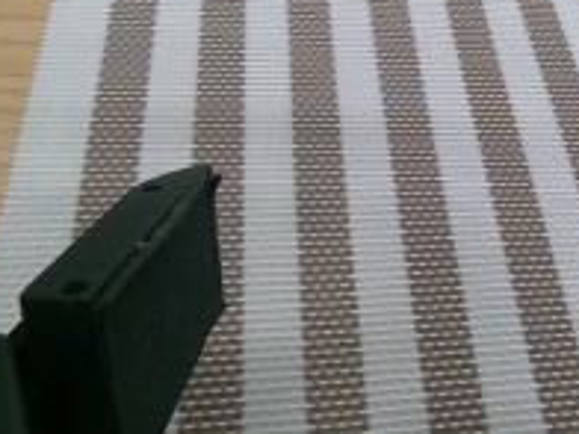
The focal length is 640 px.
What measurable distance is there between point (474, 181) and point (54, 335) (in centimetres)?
10.4

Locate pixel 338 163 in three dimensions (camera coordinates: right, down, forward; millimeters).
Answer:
(12, -12, 149)

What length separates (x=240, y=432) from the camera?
120 millimetres

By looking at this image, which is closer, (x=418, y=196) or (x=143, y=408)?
(x=143, y=408)

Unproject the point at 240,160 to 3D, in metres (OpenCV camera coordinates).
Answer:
(-0.011, -0.013, 0.149)

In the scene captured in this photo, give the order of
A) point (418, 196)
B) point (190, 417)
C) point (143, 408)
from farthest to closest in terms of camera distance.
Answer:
point (418, 196) > point (190, 417) > point (143, 408)

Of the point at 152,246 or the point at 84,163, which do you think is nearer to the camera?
the point at 152,246

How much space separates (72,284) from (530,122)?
0.404ft

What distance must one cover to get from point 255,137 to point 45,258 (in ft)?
0.17

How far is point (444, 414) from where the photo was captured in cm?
12.1

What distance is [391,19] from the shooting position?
6.81 inches

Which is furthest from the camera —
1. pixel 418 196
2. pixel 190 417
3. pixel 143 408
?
pixel 418 196

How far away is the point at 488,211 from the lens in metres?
0.14

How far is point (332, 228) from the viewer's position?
141mm

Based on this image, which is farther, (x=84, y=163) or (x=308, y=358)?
(x=84, y=163)

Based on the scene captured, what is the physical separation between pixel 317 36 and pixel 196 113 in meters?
0.04

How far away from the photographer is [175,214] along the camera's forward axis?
0.09 metres

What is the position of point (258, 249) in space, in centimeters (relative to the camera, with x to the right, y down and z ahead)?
(-0.6, 0.7, 13.8)

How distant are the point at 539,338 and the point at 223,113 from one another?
0.288 ft

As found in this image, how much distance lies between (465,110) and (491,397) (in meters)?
0.07

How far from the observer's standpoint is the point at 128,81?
0.526ft

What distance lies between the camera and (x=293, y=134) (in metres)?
0.15

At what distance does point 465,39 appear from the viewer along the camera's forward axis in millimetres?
170
